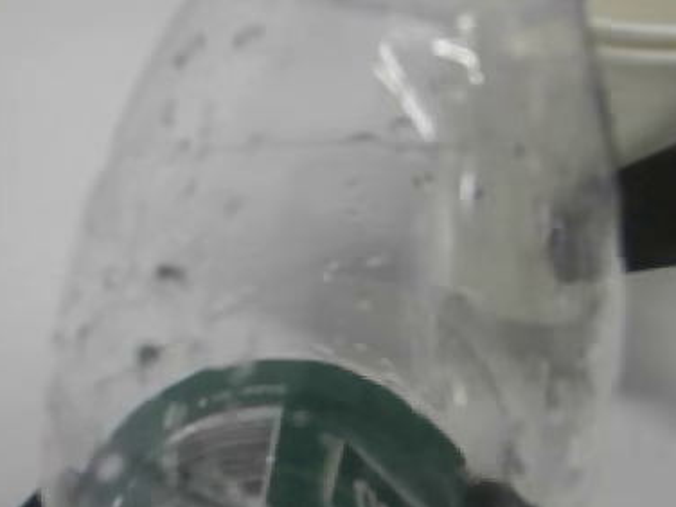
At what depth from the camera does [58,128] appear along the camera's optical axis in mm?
393

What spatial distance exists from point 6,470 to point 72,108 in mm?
229

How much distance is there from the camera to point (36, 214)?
0.328 meters

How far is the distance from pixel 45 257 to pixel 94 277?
0.95 inches

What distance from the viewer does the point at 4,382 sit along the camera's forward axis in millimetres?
250

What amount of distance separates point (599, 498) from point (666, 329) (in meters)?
0.087

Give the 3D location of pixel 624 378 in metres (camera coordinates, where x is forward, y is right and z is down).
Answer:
(0.277, 0.087, 0.038)

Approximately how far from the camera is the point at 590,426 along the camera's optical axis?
256mm

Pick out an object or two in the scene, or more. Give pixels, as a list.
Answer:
- bottle (338, 331)

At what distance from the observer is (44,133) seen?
387 mm

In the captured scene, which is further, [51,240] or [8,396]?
[51,240]

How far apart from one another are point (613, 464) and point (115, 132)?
0.249m

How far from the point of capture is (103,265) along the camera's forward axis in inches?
11.80

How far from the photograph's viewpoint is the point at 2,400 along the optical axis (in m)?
0.243

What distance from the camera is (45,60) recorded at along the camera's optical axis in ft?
1.507

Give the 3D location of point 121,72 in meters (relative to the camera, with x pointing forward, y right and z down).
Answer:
(0.453, -0.112, -0.093)
